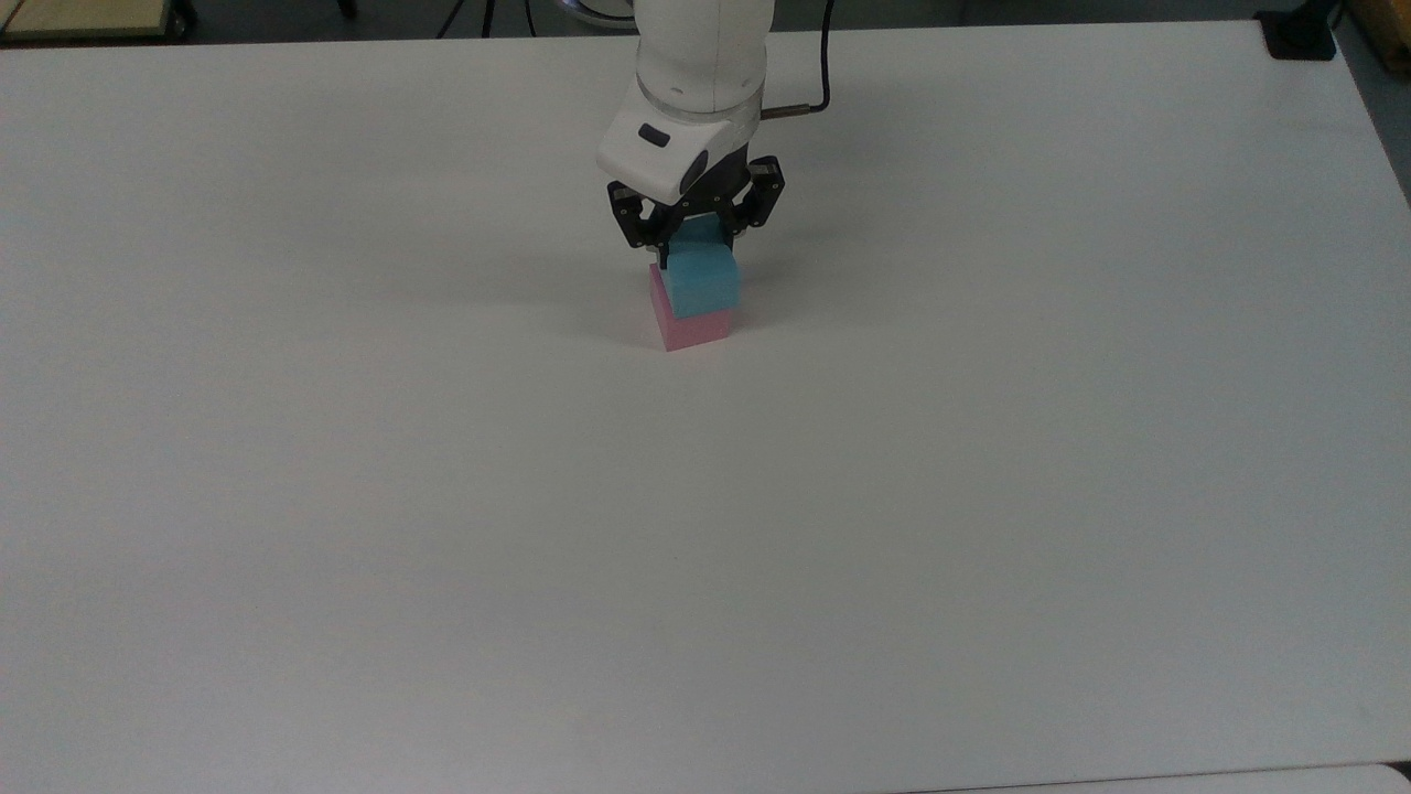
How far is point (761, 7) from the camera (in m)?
0.58
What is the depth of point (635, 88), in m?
0.66
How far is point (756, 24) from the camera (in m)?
0.59
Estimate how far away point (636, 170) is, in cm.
64.5
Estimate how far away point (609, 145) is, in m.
0.65
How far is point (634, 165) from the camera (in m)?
0.65
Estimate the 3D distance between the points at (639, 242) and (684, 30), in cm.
24.5
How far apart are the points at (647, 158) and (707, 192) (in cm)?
9.0
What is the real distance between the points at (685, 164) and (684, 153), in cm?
0.8
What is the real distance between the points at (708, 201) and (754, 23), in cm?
20.4
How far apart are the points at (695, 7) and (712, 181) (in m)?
0.17
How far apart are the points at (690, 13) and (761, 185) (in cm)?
22.9
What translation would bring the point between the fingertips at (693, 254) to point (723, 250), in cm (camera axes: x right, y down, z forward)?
2.6, -0.2, -0.7
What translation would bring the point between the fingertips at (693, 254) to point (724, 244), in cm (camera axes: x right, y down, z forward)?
2.7, -0.7, -1.3
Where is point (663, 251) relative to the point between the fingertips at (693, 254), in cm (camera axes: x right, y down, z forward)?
-2.6, 0.3, -3.3
